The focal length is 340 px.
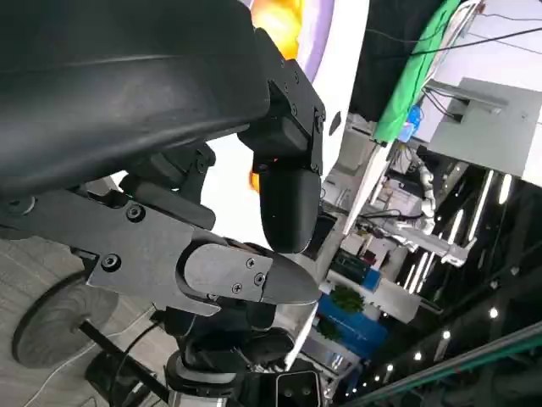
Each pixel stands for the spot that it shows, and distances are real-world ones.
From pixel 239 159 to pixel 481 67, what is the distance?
182.9cm

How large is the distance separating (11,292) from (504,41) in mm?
2250

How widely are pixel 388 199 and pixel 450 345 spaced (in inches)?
84.80

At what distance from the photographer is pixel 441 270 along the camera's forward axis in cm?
450.7

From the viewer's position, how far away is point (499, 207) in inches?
154.12

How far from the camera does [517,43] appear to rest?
5.184 feet

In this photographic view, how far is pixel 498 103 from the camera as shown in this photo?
1.244m

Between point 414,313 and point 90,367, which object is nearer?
point 90,367

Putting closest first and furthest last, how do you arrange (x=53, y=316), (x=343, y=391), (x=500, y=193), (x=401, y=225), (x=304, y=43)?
(x=304, y=43), (x=53, y=316), (x=401, y=225), (x=500, y=193), (x=343, y=391)

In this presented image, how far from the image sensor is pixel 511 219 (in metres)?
3.826

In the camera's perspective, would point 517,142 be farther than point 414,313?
No

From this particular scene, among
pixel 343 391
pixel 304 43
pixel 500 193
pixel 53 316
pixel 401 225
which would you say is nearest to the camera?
pixel 304 43

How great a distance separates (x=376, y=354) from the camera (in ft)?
15.161

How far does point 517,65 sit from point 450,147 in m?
0.782

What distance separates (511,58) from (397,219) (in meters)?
1.160

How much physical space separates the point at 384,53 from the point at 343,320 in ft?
14.226

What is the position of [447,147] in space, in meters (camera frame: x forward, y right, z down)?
(1.282, 0.665, -0.224)

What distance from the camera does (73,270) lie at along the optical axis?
1.135 m

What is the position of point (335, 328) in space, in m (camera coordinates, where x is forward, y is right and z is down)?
(4.678, 0.846, 1.744)

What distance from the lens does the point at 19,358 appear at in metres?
1.072

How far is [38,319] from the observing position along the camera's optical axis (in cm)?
106.1

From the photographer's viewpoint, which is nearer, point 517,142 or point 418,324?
point 517,142

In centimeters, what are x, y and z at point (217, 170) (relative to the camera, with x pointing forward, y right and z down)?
(35.7, -6.2, -3.6)
